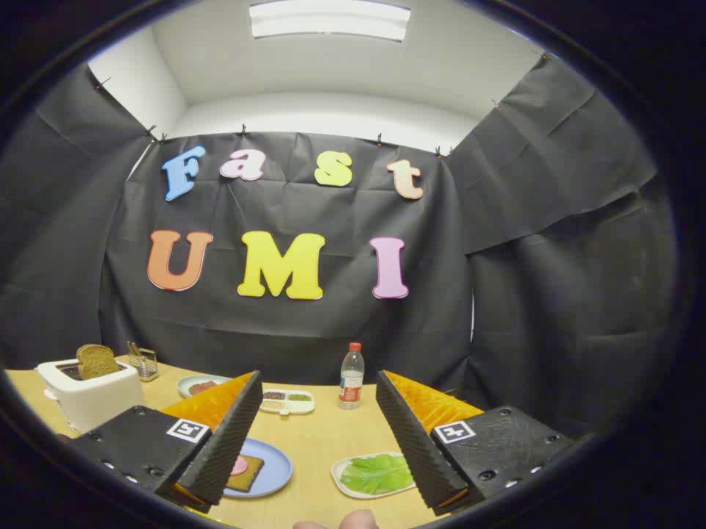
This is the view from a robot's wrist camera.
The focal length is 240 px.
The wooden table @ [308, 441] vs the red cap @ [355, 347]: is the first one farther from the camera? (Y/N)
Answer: N
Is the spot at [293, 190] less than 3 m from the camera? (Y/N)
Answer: Y
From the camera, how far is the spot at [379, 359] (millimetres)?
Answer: It's about 948 mm away.
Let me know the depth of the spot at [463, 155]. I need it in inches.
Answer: About 45.5 in.
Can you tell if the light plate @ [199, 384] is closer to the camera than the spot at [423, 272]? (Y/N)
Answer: Y
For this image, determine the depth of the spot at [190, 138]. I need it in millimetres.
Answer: Looks like 965 mm.
